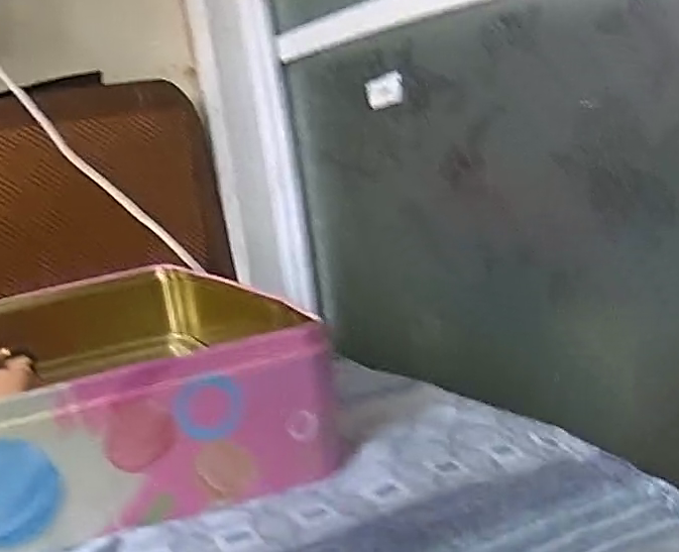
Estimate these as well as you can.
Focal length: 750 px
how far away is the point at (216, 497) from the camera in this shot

29.7 cm

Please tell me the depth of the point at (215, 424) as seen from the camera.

29.6 cm

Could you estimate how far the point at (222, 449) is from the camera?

29.8 cm

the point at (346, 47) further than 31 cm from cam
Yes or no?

yes

